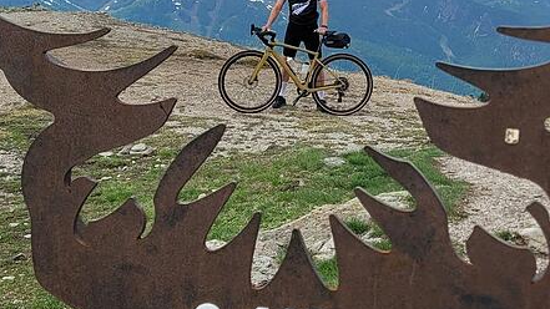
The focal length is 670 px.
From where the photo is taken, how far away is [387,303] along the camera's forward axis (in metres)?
2.70

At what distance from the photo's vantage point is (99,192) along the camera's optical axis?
30.1ft

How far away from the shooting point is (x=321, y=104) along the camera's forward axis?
11868 millimetres

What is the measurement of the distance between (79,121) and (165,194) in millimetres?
526

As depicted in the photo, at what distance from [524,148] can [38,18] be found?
28921 mm

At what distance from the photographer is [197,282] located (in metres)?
2.91

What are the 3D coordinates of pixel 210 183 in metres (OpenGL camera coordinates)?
(-0.87, -0.39, -9.11)

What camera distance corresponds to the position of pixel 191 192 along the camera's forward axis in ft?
28.9

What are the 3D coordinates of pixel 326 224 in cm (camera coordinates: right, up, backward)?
(55, -76, -713)

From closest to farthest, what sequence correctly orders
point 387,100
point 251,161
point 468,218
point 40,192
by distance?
point 40,192 < point 468,218 < point 251,161 < point 387,100

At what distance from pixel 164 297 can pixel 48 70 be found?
114 cm

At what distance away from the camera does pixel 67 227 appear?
3.09 m

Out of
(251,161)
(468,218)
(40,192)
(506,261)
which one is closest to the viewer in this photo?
(506,261)

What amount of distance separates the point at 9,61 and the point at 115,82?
536mm

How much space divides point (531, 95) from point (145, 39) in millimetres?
22319

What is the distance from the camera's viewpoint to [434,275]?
8.66ft

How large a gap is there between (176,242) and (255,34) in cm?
611

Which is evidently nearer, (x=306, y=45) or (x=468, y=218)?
(x=468, y=218)

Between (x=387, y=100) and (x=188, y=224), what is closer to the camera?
(x=188, y=224)

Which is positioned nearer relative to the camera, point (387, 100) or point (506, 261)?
point (506, 261)

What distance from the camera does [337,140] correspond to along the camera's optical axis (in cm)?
1061

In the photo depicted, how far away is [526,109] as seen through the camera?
8.17 ft

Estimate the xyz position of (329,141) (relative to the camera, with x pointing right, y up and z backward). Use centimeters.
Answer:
(87, 21, -1052)
